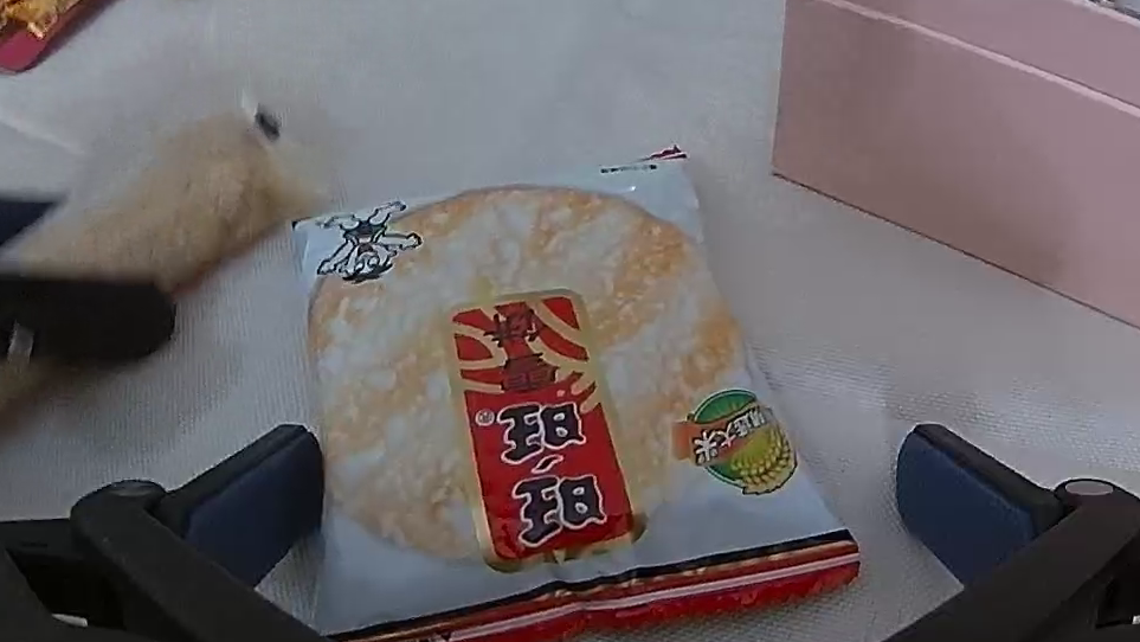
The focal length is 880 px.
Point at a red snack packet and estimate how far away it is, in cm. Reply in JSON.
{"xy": [5, 15], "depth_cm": 27.1}
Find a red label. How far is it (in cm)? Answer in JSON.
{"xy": [551, 481], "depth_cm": 13.1}
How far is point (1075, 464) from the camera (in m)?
0.146
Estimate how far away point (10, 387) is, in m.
0.156
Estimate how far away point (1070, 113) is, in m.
0.152
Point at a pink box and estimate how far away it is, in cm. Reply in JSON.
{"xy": [1044, 134], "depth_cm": 15.8}
